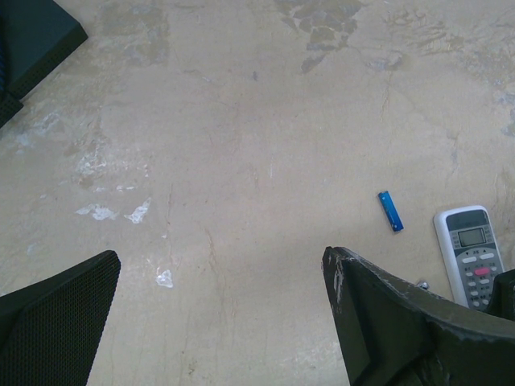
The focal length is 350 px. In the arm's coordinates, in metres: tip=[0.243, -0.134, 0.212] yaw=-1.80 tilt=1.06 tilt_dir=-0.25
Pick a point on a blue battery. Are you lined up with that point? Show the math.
Blue battery: pixel (385, 197)
Going straight down, the gripper lands at: (225, 263)
Error right in the picture ~ 0.164 m
Error up in the picture ~ 0.068 m
Picture right, in the arm's axes = (cos(yaw), sin(yaw)) = (cos(-1.80), sin(-1.80)) = (-0.227, -0.974)
Picture up, in the arm's axes = (-sin(yaw), cos(yaw)) = (0.974, -0.227)
Move = error right * picture right + error up * picture up = 0.164 * (-0.227, -0.974) + 0.068 * (0.974, -0.227) = (0.029, -0.175) m
Goal = tip + move = (0.243, -0.134) + (0.029, -0.175) = (0.272, -0.309) m
Length of the move = sqrt(0.029**2 + (-0.175)**2) = 0.177 m
Lined up (within 0.02 m)? 0.177 >= 0.02, so no
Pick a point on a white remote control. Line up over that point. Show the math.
White remote control: pixel (470, 249)
Going straight down, the gripper lands at: (225, 263)
Error right in the picture ~ 0.245 m
Error up in the picture ~ 0.014 m
Picture right, in the arm's axes = (cos(yaw), sin(yaw)) = (cos(-1.80), sin(-1.80)) = (-0.227, -0.974)
Picture up, in the arm's axes = (-sin(yaw), cos(yaw)) = (0.974, -0.227)
Move = error right * picture right + error up * picture up = 0.245 * (-0.227, -0.974) + 0.014 * (0.974, -0.227) = (-0.042, -0.242) m
Goal = tip + move = (0.243, -0.134) + (-0.042, -0.242) = (0.201, -0.376) m
Length of the move = sqrt((-0.042)**2 + (-0.242)**2) = 0.246 m
Lined up already (within 0.02 m)? 0.246 >= 0.02, so no
